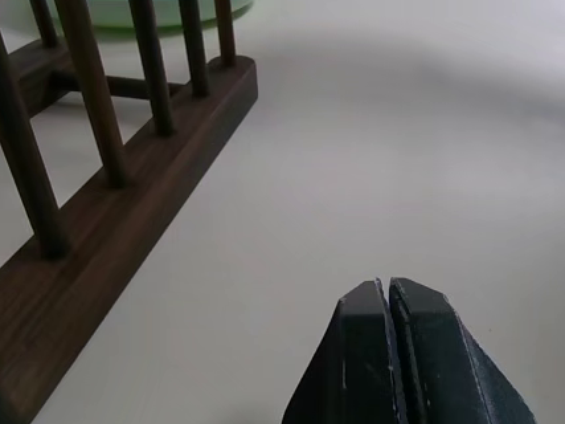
- What's the depth of the point at (380, 76) in this frame?
- The camera is separated from the point at (380, 76) by 30.9 cm.
- Could you estimate how far the point at (375, 338) is from the camera?
- Measured from the camera, the point at (375, 338) is 7.2 cm away.
- How far do you reckon the point at (361, 80) is from the point at (27, 302)?
- The 3D distance between the point at (361, 80) and the point at (27, 302) comes to 22.0 cm.
